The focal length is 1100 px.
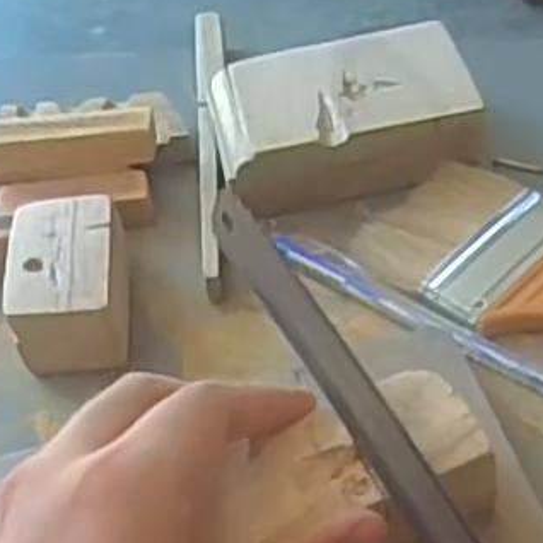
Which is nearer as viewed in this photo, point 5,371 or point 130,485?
point 130,485

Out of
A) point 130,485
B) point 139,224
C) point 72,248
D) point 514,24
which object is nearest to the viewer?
point 130,485

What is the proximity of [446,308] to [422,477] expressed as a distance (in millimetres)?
124

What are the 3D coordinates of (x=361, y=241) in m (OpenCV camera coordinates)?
(0.035, -0.012, 0.429)

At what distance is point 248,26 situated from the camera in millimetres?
1377

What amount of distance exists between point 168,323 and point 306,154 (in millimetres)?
85

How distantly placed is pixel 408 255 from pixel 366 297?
2.5cm

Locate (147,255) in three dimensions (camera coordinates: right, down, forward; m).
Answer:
(-0.050, -0.006, 0.448)

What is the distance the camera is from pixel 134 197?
45.4 centimetres

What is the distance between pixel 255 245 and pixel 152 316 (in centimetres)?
10.2

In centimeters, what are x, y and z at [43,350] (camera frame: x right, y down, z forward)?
(-8.0, 2.8, 39.4)

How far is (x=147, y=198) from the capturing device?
1.496 feet

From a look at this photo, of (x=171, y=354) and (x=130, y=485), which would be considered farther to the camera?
(x=171, y=354)

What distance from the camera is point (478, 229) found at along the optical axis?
0.423 meters

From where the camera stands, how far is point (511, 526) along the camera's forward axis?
0.327 meters

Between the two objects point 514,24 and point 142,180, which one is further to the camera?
point 514,24

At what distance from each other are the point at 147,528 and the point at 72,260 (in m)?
0.168

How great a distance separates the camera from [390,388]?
319 millimetres

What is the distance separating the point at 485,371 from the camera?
15.06 inches

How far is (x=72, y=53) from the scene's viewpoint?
1.365 m

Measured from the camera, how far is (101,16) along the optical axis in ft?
4.576

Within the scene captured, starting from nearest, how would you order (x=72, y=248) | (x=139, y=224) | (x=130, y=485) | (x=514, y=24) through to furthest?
(x=130, y=485) < (x=72, y=248) < (x=139, y=224) < (x=514, y=24)

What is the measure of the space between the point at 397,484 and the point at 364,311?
12.7cm
